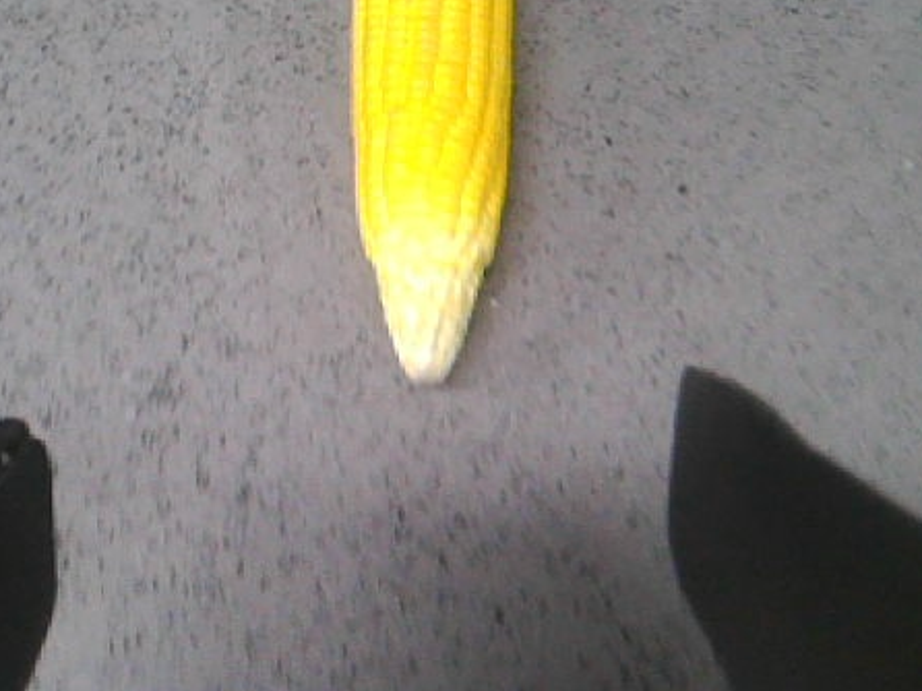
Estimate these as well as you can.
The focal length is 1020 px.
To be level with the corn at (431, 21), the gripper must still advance 190 millimetres.
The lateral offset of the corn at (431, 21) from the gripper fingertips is 19 millimetres right.
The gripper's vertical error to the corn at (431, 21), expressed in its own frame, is 19 millimetres up.
